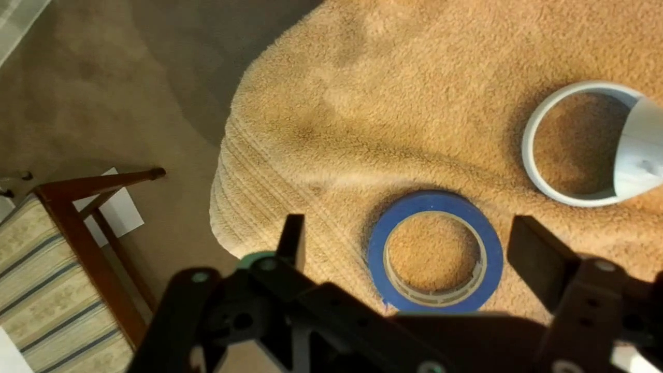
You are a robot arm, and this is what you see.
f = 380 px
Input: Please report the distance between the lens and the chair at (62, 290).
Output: It's 84.8 cm away.
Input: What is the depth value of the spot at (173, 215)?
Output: 123.8 cm.
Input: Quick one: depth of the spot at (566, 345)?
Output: The depth is 7.5 cm.
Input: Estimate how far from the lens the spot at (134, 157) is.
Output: The spot at (134, 157) sits about 124.2 cm away.
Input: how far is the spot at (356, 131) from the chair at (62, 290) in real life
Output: They're about 85.8 cm apart.
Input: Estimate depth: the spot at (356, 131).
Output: Maybe 33.0 cm.
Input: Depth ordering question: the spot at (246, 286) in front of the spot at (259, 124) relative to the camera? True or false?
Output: True.
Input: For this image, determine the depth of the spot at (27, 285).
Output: About 86.7 cm.
